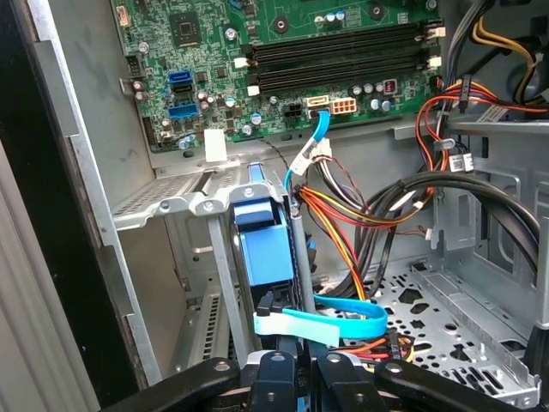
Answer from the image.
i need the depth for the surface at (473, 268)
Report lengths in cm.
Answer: Along the camera's viewing axis, the surface at (473, 268) is 28.4cm out.
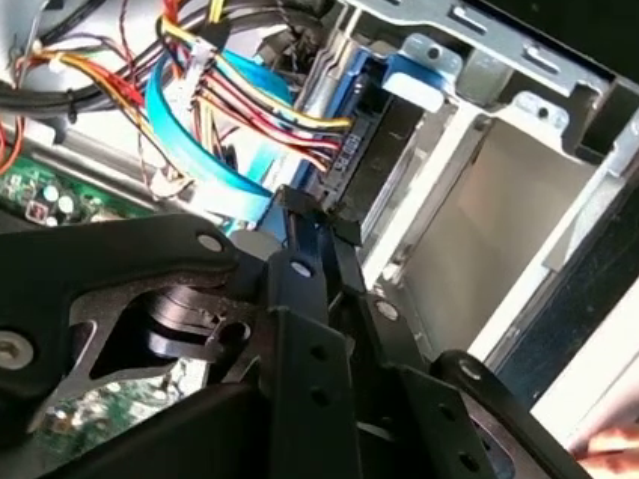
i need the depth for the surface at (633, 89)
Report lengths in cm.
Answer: Along the camera's viewing axis, the surface at (633, 89) is 16.4cm out.
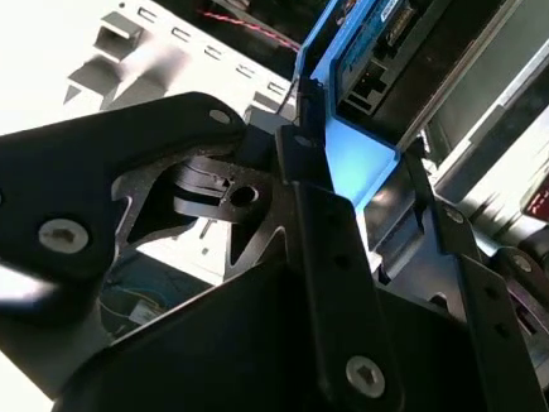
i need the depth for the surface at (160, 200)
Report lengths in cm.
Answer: Along the camera's viewing axis, the surface at (160, 200) is 10.6cm out.
